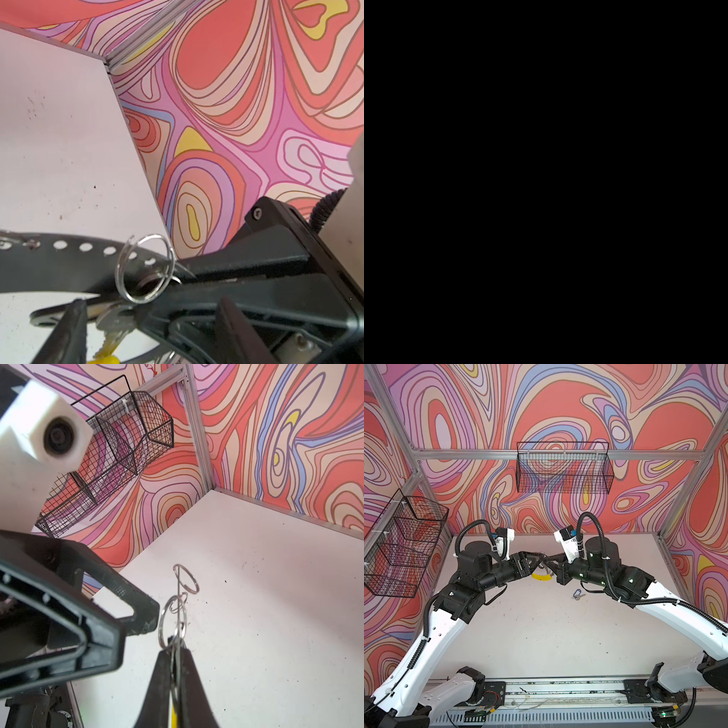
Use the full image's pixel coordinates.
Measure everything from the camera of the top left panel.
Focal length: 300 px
Tell me the distance from the viewpoint to the spot at (259, 70). In inches, please. Digits only.
29.2

The spot at (72, 177): how much farther than the spot at (108, 248) (inches)? Digits only.
19.6

Under 70 inches from the camera, the spot at (207, 47)?
yes

How far from the camera would you say the spot at (333, 176) is (inches)? Digits only.
27.7

Tell me the distance from the viewpoint to the spot at (337, 316). In inches, please. Digits only.
5.0

Depth to the spot at (182, 285), please. In inches, please. Digits only.
4.7

